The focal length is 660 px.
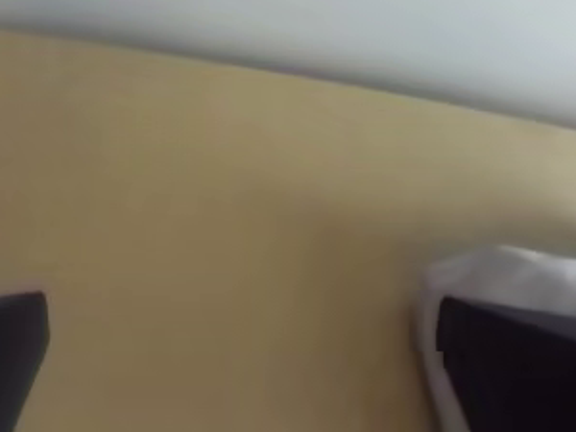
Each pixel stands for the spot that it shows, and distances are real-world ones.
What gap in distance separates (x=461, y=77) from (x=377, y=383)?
0.452 metres

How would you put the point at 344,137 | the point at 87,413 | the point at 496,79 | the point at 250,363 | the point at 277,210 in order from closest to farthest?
the point at 87,413 → the point at 250,363 → the point at 277,210 → the point at 344,137 → the point at 496,79

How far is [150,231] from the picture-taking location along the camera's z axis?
0.470 meters

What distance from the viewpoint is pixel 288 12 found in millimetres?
692

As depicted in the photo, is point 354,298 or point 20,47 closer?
point 354,298

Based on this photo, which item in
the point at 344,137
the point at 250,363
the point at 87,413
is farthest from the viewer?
the point at 344,137

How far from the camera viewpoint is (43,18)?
692 mm

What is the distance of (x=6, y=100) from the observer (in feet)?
1.702

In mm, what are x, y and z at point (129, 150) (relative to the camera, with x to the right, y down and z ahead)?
(-126, -51, 515)

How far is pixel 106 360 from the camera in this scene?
0.398 metres

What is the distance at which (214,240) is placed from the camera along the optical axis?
476mm

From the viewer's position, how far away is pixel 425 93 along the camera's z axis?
2.544 ft

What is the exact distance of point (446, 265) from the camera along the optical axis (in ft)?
1.603

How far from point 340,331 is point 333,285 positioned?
38 mm

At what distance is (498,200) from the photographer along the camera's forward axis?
56.9 centimetres

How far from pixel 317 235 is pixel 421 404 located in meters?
0.150

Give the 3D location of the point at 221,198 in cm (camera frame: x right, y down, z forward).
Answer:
(-5.0, -1.3, 50.5)

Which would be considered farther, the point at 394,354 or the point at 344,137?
the point at 344,137

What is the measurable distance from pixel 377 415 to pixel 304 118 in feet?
0.911

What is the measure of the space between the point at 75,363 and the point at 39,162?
17.4cm

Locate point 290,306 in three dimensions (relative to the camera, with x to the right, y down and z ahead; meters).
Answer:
(0.002, 0.062, 0.455)

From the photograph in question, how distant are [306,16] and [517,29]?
24.3cm

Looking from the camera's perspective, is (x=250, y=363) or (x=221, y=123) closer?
(x=250, y=363)
